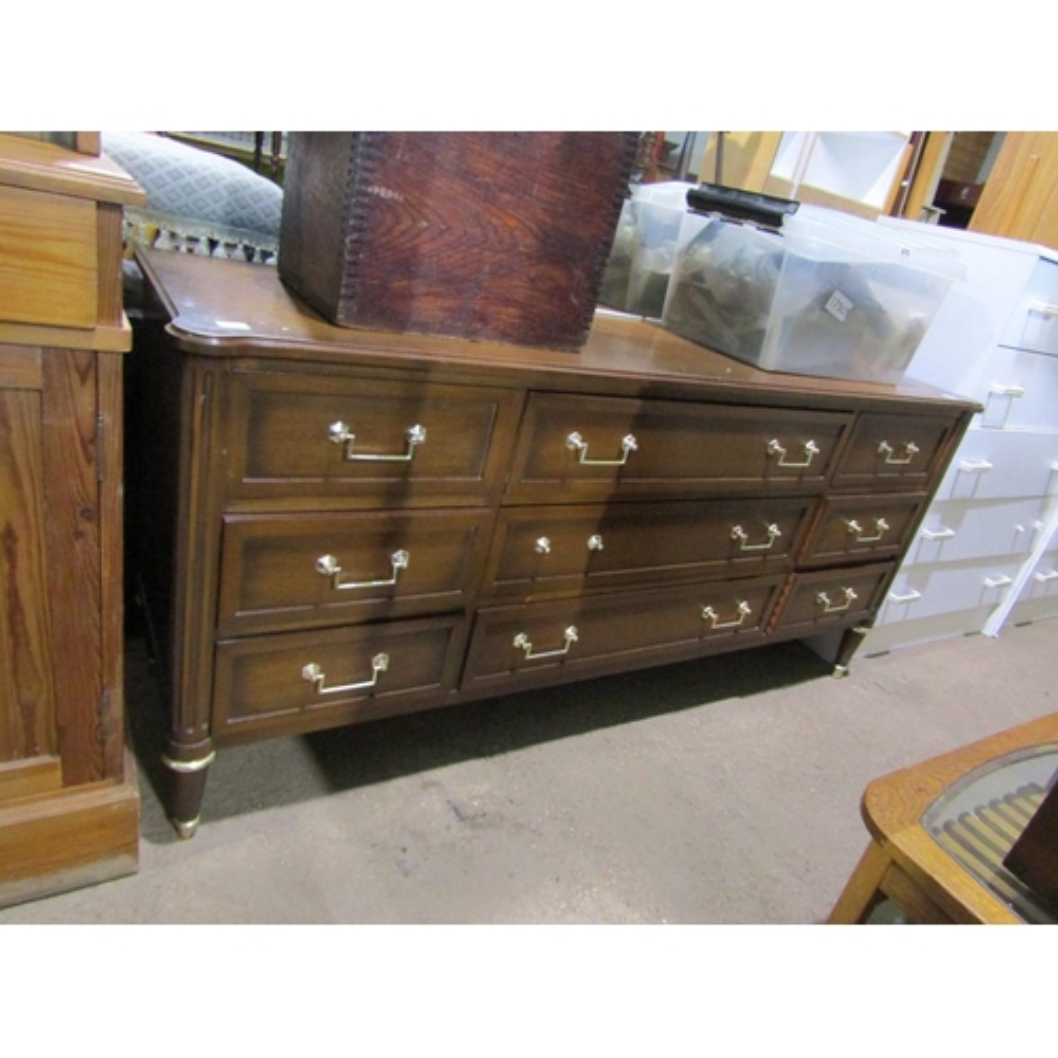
In the actual world, the dark wood sideboard @ (485, 506) is how far from the clear plastic tub @ (811, 295)? (Unit: meters) 0.8 meters
Looking at this photo, what's the depth of the dark wood sideboard? (Unit: meters) 1.6 meters
What's the 3D distance the drawer front @ (669, 449) to the patterned cushion @ (197, 183)? (Unit: meters) 1.0 meters
